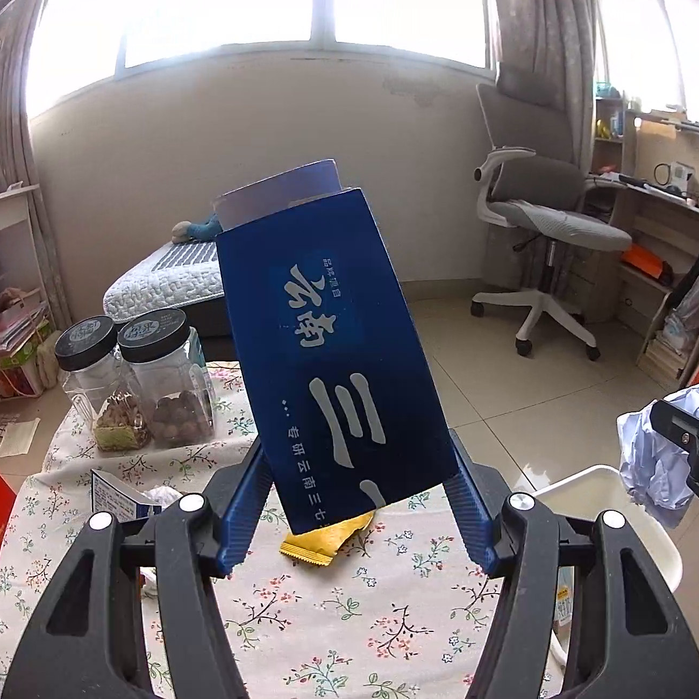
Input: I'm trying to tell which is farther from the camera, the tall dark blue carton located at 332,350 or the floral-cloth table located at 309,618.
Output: floral-cloth table
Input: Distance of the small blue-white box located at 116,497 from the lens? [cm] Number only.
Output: 25.2
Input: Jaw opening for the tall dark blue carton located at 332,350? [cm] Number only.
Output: 5.3
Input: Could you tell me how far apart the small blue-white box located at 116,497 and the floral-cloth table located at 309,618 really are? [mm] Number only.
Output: 225
